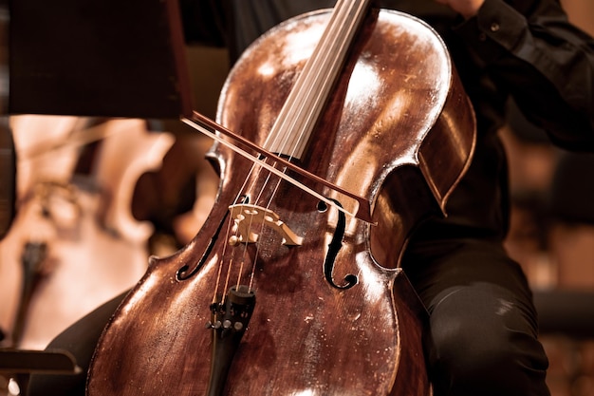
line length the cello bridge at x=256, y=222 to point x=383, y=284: 0.18 metres
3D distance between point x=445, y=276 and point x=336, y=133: 0.26 metres
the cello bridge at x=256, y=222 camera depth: 1.54 metres
